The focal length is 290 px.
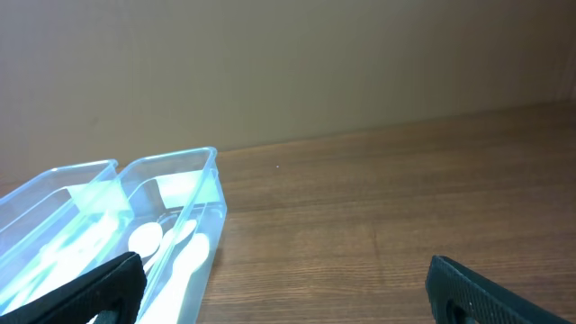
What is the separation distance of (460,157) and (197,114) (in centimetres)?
49.5

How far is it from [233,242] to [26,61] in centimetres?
57.3

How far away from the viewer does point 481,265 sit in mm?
281

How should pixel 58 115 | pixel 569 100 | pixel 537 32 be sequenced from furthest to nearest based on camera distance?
1. pixel 58 115
2. pixel 569 100
3. pixel 537 32

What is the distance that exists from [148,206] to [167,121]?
0.24 m

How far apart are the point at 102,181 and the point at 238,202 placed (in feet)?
0.63

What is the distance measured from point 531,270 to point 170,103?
61.6 cm

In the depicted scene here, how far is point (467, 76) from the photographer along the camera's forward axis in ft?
1.83

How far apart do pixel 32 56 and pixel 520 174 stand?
2.830 ft

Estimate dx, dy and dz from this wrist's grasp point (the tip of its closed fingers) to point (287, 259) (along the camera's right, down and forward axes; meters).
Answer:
(0.003, 0.078, 0.239)

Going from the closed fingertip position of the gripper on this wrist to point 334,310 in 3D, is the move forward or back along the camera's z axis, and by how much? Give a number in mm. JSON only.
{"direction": "forward", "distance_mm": 174}

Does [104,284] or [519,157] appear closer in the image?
[104,284]

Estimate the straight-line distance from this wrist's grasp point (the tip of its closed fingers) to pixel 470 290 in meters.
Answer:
0.05

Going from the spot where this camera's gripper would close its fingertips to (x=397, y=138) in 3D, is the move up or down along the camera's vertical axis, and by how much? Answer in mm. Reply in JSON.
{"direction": "up", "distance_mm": 78}

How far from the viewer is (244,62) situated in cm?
55.9

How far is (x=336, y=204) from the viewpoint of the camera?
40.8 centimetres

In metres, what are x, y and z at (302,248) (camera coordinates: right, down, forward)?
(0.021, 0.104, 0.344)

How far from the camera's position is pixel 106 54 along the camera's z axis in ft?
1.84

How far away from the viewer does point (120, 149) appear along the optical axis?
0.66 m

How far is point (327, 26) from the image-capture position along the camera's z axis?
0.52m

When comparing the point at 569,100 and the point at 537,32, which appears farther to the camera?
the point at 569,100

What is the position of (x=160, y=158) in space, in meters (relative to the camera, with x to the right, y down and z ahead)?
(-0.178, -0.003, 0.416)

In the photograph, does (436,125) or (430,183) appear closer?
(430,183)

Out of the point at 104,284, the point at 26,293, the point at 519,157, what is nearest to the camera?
the point at 104,284

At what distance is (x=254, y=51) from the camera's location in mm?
549

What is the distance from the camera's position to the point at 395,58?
1.791 ft

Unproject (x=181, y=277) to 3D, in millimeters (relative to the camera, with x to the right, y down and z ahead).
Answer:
(-111, 125, 310)
